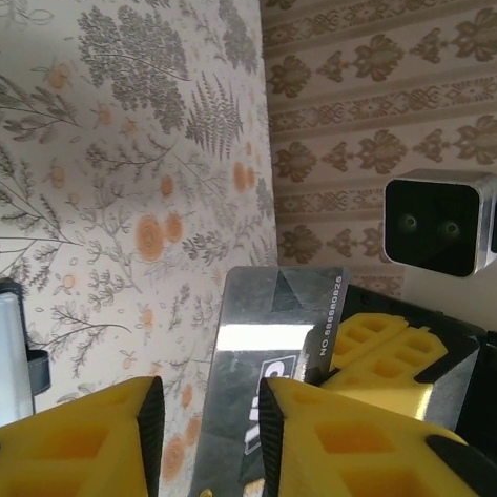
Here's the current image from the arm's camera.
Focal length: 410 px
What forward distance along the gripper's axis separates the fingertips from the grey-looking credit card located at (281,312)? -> 1.1 inches
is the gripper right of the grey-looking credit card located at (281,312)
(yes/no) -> No
